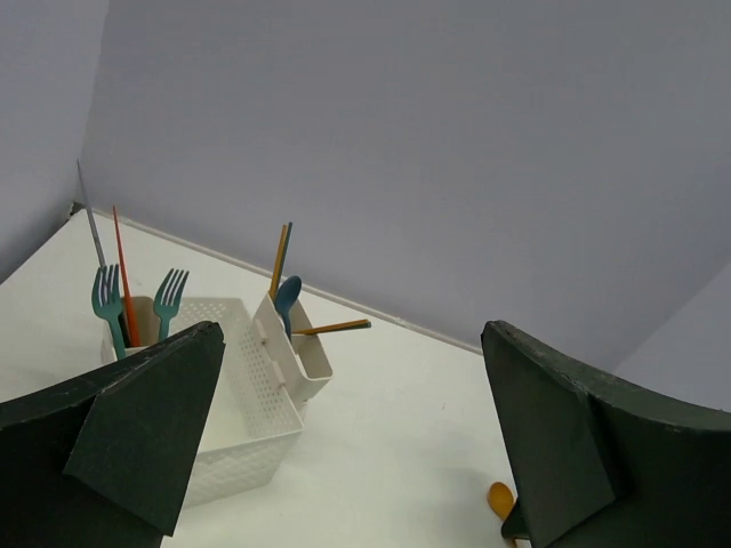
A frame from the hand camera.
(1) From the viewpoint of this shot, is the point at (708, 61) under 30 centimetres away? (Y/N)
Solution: N
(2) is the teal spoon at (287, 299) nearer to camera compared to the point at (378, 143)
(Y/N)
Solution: Y
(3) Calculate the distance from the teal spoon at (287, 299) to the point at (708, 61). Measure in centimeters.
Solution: 71.4 centimetres
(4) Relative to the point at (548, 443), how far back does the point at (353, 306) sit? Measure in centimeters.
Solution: 78.1 centimetres
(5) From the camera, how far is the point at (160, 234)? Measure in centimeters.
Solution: 75.5 centimetres
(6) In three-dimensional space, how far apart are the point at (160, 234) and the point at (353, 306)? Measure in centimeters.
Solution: 36.9 centimetres
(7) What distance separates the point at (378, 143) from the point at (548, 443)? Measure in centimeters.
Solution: 65.8 centimetres
